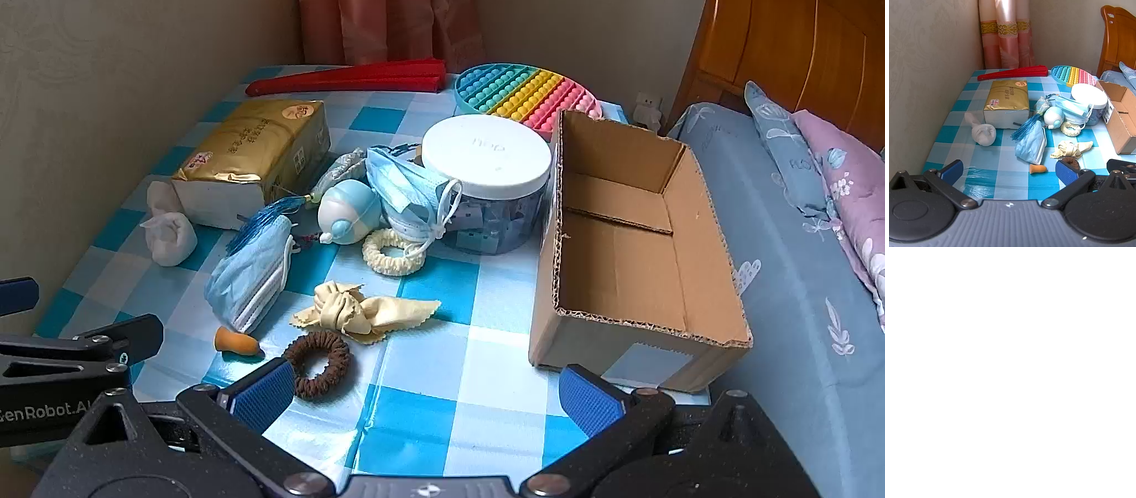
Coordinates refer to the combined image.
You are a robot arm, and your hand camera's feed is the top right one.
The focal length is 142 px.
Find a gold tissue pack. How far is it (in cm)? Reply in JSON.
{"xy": [1007, 103], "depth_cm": 29.6}
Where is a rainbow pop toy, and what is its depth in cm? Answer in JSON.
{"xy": [1074, 76], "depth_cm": 50.9}
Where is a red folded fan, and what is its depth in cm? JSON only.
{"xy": [1013, 75], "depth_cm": 51.5}
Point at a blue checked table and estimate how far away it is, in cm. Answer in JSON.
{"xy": [992, 171], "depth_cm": 25.3}
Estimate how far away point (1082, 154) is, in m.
0.265
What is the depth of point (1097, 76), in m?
1.065
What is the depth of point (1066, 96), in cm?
42.3
